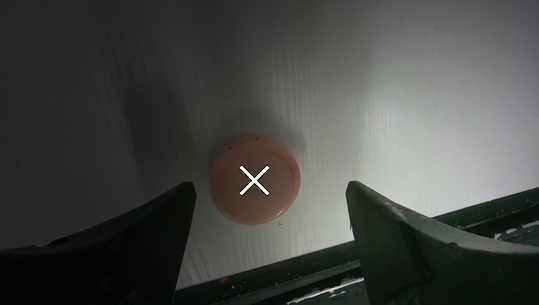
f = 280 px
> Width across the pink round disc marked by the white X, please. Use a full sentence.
Side to side, the width of the pink round disc marked by the white X is about 5.4 cm.
